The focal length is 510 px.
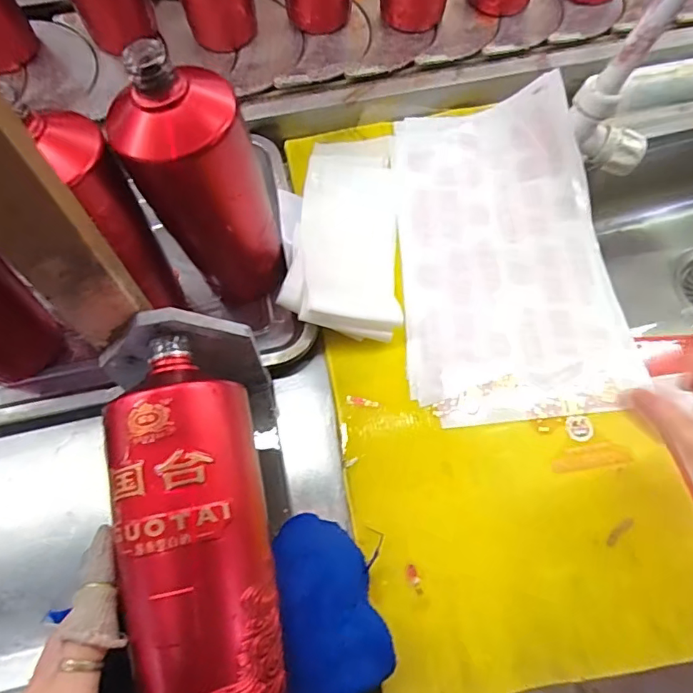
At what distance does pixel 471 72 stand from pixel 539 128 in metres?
0.10

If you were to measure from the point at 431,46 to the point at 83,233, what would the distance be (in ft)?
1.58

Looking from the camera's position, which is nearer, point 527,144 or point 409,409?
point 409,409

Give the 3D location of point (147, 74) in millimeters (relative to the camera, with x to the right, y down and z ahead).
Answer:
(-113, -154, 289)

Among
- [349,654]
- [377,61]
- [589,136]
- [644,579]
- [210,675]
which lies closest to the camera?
[210,675]

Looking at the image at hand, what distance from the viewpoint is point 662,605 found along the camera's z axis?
338mm

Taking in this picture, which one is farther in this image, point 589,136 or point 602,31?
point 602,31

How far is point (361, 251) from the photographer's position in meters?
0.47

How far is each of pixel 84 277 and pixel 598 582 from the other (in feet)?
1.24

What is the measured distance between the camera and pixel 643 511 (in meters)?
0.36

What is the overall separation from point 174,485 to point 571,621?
0.897ft

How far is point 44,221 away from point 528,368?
352 millimetres

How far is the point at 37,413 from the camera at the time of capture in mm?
400

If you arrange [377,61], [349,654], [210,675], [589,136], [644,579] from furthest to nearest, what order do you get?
[377,61]
[589,136]
[644,579]
[349,654]
[210,675]

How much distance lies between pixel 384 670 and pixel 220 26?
24.02 inches

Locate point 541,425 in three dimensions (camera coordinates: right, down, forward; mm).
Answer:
(153, 62, 398)

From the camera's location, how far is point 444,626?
339 millimetres

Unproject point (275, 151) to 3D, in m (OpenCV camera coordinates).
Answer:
(-0.071, -0.195, 0.511)

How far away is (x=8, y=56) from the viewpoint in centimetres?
57.1

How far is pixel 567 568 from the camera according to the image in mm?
355

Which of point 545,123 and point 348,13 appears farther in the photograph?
point 348,13

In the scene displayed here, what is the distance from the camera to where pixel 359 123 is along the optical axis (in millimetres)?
550

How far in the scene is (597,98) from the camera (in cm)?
44.4
